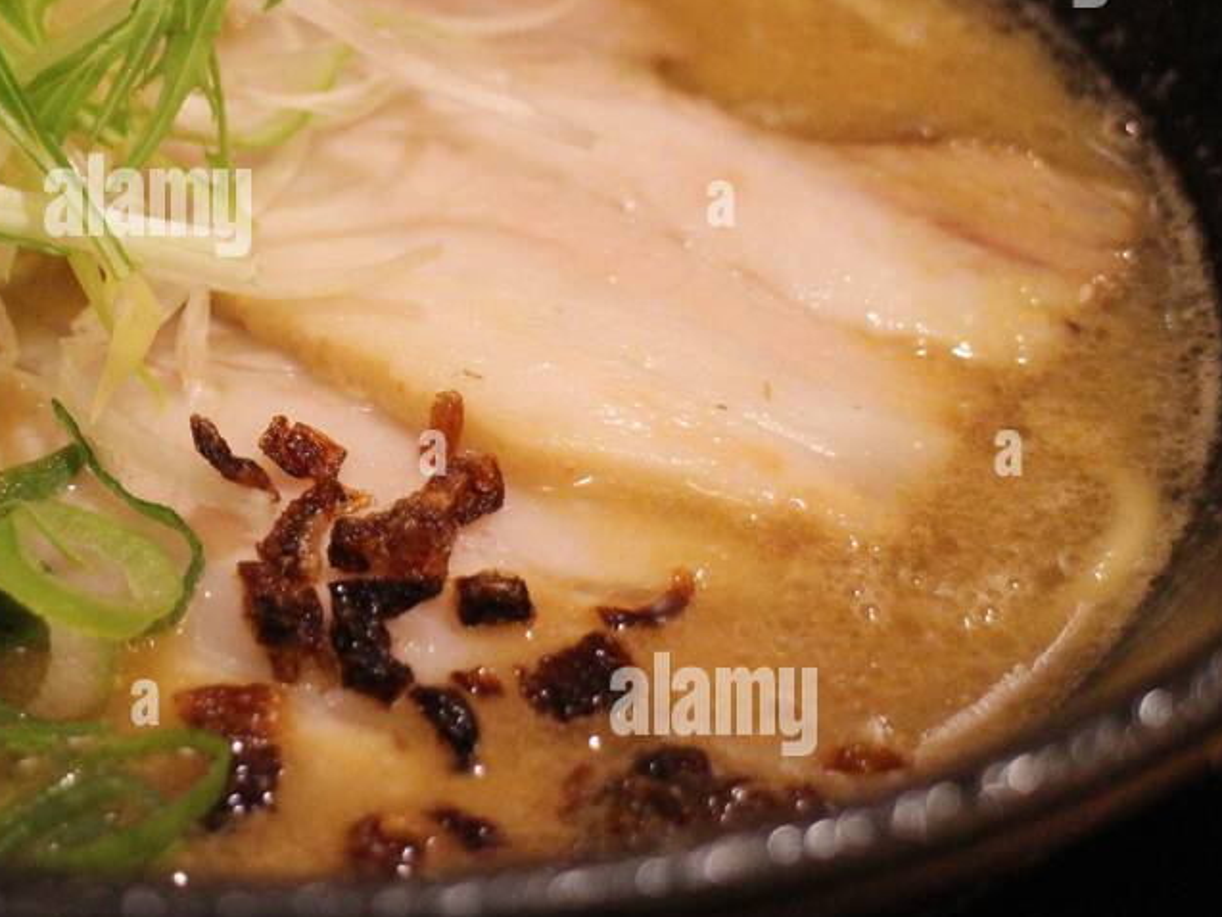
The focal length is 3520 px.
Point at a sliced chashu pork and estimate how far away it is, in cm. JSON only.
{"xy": [678, 273], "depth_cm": 29.5}
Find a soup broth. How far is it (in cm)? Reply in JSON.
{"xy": [578, 332], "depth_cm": 28.8}
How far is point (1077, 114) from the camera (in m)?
0.327
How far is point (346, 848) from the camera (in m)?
0.256
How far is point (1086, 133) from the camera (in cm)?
32.5
